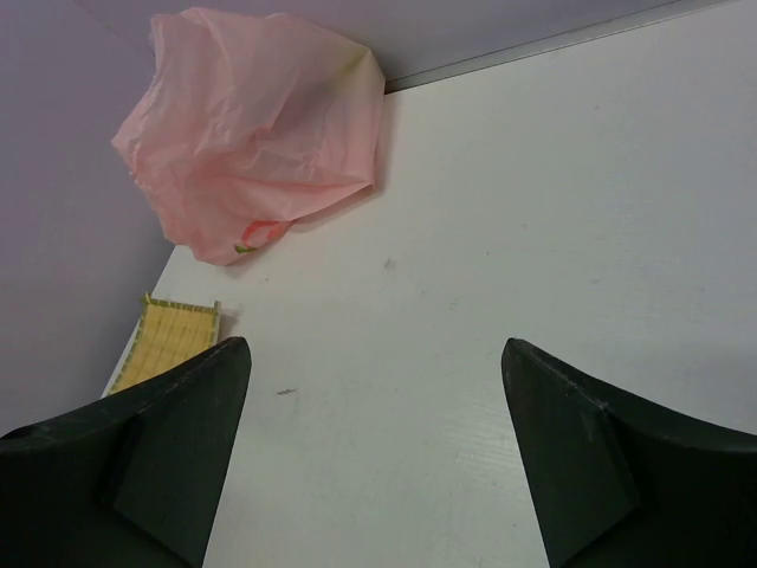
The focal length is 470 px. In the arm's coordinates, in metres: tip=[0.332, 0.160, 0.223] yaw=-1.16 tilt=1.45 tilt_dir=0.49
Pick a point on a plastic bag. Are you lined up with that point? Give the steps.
Plastic bag: at (251, 133)
Where the gripper would land, going straight down: (568, 466)
Error right in the image ≈ -0.238 m
Error up in the image ≈ 0.364 m
Image right, in the arm's axes = (cos(yaw), sin(yaw)) = (cos(-1.16), sin(-1.16)) = (0.399, -0.917)
Image up, in the arm's axes = (-sin(yaw), cos(yaw)) = (0.917, 0.399)
Move = error right * image right + error up * image up = -0.238 * (0.399, -0.917) + 0.364 * (0.917, 0.399) = (0.239, 0.363) m
Goal = tip + move = (0.332, 0.160) + (0.239, 0.363) = (0.571, 0.523) m
Distance to move = sqrt(0.239^2 + 0.363^2) = 0.435 m
Lined up (within 0.02 m)? 0.435 >= 0.02, so no
